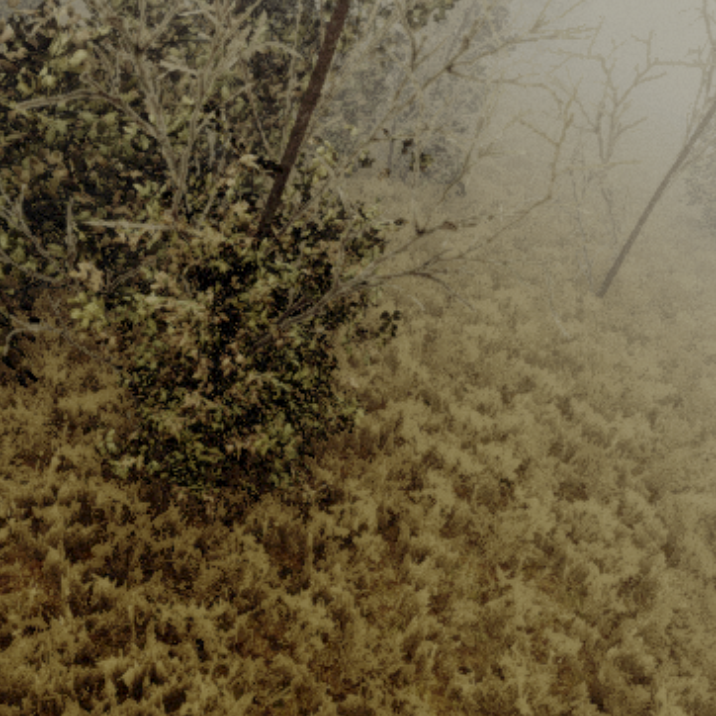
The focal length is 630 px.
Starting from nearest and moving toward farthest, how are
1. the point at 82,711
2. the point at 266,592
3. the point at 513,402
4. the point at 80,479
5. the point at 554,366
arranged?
1. the point at 82,711
2. the point at 266,592
3. the point at 80,479
4. the point at 513,402
5. the point at 554,366

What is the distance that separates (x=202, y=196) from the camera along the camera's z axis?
467 cm

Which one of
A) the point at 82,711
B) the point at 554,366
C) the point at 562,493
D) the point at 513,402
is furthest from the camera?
the point at 554,366

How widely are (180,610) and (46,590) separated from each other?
3.98ft

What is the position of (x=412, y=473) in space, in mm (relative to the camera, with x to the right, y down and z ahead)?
(629, 1349, 7620)

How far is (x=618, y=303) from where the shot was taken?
13182 millimetres

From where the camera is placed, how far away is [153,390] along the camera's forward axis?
16.8ft

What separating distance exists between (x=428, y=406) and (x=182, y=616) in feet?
15.6

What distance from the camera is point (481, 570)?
6.87 metres

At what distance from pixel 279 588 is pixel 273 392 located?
1645 millimetres

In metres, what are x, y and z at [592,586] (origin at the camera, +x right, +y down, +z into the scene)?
(2.37, 2.30, 6.66)

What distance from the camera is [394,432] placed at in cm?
800

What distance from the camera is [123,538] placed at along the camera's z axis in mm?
5304

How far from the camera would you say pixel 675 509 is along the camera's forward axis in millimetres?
8027

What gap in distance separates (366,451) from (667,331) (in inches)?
308

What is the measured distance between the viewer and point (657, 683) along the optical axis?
18.6ft

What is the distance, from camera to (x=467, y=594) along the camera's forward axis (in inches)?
249

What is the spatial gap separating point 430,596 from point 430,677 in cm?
91

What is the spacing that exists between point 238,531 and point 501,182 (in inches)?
545

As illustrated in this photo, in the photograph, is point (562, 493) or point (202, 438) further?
point (562, 493)

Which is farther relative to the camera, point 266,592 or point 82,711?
point 266,592

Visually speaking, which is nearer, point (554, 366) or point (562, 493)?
point (562, 493)

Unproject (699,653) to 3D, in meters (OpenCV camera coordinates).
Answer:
(3.24, 2.80, 6.30)
